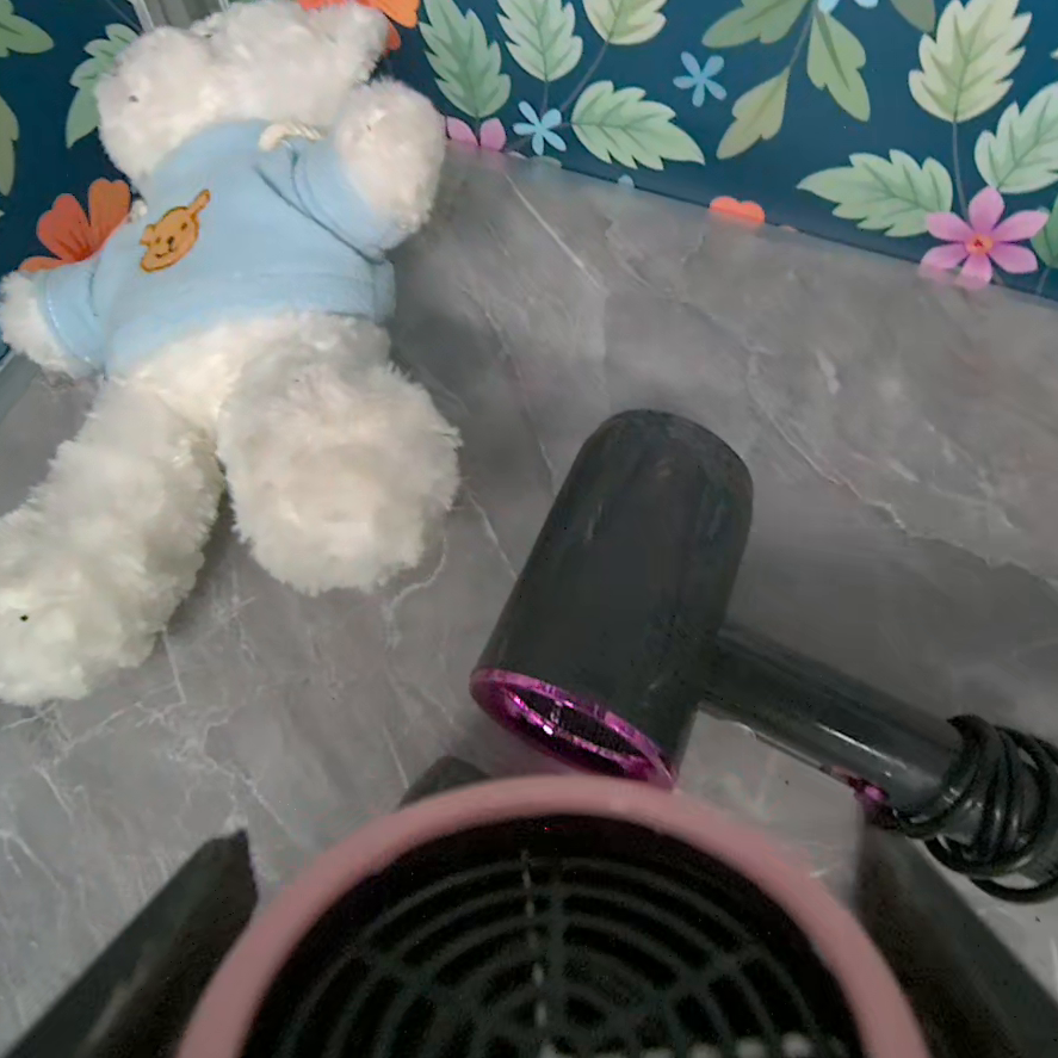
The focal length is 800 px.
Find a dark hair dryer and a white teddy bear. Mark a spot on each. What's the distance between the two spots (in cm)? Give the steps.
Dark hair dryer: at (613, 648), depth ≈ 25.2 cm
White teddy bear: at (223, 310), depth ≈ 29.7 cm
Gap across the image ≈ 17.7 cm
Depth gap = 29.7 - 25.2 = 4.5 cm
Distance = √(gap across the image² + depth gap²) = √(17.7² + 4.5²) = 18.3 cm
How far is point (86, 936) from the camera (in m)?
0.268
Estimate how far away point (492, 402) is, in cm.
38.3
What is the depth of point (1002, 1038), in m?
0.063
